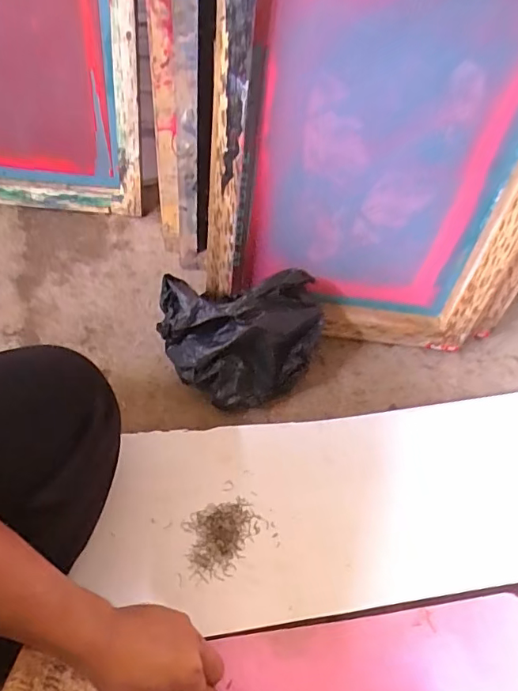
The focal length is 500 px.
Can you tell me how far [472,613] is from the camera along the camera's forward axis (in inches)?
20.94

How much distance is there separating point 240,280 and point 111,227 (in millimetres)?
248

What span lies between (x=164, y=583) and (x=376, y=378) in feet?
1.278

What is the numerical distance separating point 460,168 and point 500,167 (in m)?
0.041

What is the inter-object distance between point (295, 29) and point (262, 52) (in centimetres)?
3.7

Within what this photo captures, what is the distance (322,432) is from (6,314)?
469 millimetres

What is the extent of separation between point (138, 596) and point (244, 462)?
192mm

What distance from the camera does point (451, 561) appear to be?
0.568 metres

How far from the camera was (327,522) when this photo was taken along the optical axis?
57.9cm

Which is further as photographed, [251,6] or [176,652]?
[251,6]

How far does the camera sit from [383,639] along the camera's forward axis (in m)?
0.510

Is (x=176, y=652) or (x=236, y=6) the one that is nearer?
(x=176, y=652)

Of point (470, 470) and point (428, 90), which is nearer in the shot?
point (428, 90)

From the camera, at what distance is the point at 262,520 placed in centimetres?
57.2

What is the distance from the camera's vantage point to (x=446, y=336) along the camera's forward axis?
0.721 meters

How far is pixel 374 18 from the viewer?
1.528 feet

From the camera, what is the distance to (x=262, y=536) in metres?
0.563

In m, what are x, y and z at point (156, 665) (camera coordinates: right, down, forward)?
(-0.086, 0.270, 0.403)

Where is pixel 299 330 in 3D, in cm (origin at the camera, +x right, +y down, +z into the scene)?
(4.9, -1.8, 63.6)

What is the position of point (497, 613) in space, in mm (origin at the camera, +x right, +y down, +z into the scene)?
(255, 287, 535)

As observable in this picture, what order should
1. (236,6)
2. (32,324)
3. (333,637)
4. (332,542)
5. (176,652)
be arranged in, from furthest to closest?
(32,324) → (332,542) → (333,637) → (236,6) → (176,652)

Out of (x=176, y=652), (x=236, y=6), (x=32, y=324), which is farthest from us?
(x=32, y=324)

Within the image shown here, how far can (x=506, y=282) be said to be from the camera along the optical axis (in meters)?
0.686
